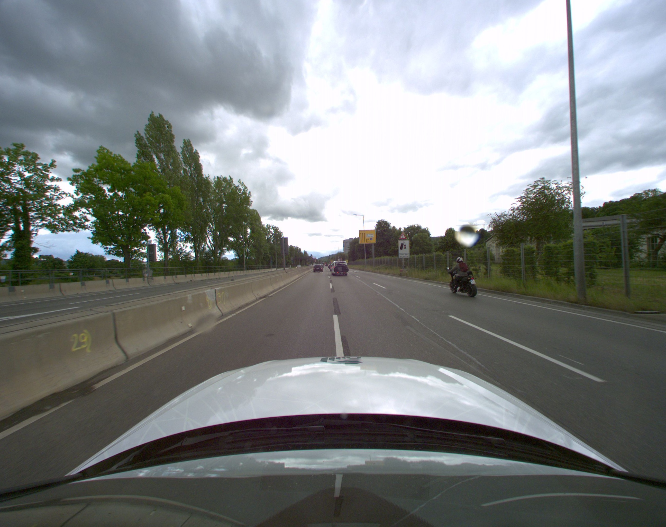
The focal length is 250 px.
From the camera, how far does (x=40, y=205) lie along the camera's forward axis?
1871 centimetres

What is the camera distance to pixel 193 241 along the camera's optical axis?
3749cm

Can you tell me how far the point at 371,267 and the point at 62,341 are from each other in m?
47.0

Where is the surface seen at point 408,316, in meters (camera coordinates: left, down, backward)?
(-2.13, 1.48, -6.96)

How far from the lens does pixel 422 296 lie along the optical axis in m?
11.0

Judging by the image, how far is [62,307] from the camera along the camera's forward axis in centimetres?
1037

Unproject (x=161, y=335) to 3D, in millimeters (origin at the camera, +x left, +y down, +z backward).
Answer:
(3423, 1419, -5065)

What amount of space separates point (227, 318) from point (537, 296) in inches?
417

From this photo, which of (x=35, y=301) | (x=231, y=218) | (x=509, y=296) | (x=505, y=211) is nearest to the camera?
(x=509, y=296)

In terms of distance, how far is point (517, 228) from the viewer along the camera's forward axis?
36.3m

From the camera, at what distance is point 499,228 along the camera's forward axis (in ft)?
128

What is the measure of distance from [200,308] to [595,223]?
68.0 m

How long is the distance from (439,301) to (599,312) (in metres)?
4.21

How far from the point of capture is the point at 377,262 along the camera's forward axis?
48.9m

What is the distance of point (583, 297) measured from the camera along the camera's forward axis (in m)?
7.43

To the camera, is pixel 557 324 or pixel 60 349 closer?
pixel 60 349

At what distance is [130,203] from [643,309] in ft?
104

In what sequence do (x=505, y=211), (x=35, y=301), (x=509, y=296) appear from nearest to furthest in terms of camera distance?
(x=509, y=296)
(x=35, y=301)
(x=505, y=211)

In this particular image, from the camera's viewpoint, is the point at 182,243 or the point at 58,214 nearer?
the point at 58,214

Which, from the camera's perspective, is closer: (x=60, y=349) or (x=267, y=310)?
(x=60, y=349)

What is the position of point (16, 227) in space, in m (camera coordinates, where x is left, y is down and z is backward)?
(20.09, -2.25, -16.22)

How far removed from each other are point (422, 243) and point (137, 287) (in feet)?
221

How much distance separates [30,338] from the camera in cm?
304
